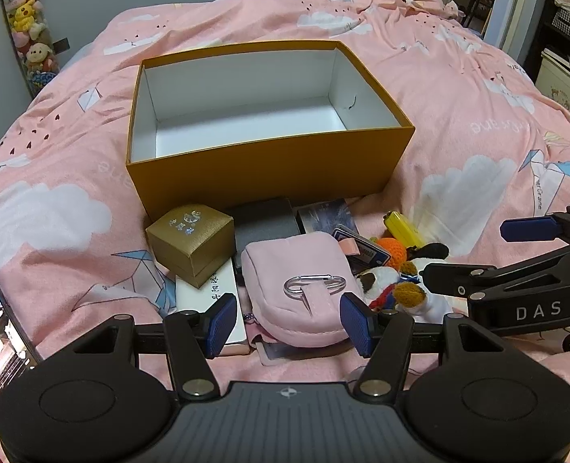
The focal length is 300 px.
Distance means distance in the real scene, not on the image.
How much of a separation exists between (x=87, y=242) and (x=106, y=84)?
37.7 cm

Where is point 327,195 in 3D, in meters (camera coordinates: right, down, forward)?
(0.050, -0.043, 0.352)

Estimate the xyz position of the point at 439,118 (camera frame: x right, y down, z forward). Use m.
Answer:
(0.203, -0.148, 0.340)

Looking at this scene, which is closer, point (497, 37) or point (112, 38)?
point (112, 38)

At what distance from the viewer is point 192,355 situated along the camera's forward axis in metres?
0.07

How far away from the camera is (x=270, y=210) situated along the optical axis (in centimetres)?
31.6

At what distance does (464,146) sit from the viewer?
0.31 metres

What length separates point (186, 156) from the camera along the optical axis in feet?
0.80

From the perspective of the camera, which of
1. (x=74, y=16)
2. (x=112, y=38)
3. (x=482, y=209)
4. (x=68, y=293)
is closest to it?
(x=68, y=293)

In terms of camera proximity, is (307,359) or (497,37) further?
(497,37)

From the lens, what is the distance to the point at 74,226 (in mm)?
211

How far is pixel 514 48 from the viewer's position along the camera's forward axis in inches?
53.36

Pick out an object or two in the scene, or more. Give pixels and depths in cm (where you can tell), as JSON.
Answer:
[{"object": "pink bedspread", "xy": [468, 140], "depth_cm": 30.9}, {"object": "pink pouch", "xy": [299, 277], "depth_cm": 21.2}, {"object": "dark flat case", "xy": [265, 225], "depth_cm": 30.7}, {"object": "open orange box", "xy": [271, 172], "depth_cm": 29.2}, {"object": "gold little box", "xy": [190, 241], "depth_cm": 23.8}, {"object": "flat white box", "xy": [214, 293]}]

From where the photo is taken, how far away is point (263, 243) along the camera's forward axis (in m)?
0.26

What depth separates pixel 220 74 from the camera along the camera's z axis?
387 millimetres

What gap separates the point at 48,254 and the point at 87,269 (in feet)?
0.12

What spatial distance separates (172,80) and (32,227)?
28.4 cm

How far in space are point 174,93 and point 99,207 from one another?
23.4cm
